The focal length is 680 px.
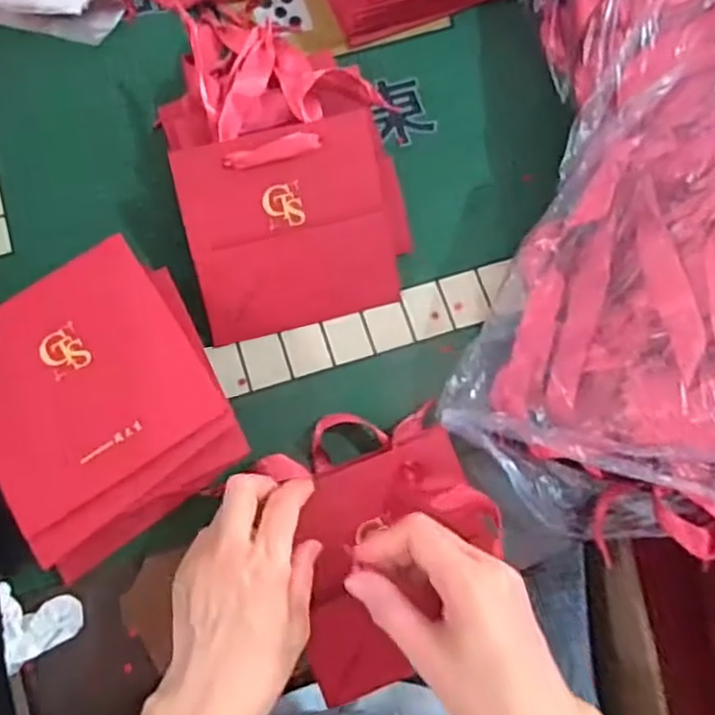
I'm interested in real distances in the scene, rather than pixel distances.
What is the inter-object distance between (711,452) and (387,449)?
18.8 centimetres

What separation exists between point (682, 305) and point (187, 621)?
0.341m

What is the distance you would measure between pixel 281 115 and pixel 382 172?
8.1 centimetres

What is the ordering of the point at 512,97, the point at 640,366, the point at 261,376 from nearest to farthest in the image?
the point at 640,366
the point at 261,376
the point at 512,97

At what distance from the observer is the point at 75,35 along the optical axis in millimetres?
495

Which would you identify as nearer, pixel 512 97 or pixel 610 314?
pixel 610 314

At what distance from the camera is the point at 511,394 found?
47.8cm

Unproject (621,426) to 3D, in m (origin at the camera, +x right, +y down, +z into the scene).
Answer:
(0.152, 0.037, 0.428)

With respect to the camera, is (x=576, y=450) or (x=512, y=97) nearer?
(x=576, y=450)

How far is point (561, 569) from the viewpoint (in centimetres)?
57.2

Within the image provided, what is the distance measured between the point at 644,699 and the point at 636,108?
441mm

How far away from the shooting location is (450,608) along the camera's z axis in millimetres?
367

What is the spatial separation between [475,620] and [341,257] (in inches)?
9.66

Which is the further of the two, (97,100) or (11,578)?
(97,100)

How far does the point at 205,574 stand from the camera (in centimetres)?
37.4

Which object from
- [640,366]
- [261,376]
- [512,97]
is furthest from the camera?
[512,97]

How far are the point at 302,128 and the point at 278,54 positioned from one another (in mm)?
68

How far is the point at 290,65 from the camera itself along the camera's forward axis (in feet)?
1.530

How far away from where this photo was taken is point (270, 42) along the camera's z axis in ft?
1.527

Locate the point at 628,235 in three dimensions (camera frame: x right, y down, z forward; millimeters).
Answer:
(172, -81, 456)

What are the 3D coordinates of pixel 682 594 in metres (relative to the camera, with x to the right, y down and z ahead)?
(0.410, 0.297, 0.970)

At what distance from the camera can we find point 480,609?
1.194ft

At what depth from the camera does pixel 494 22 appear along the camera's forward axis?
1.773ft
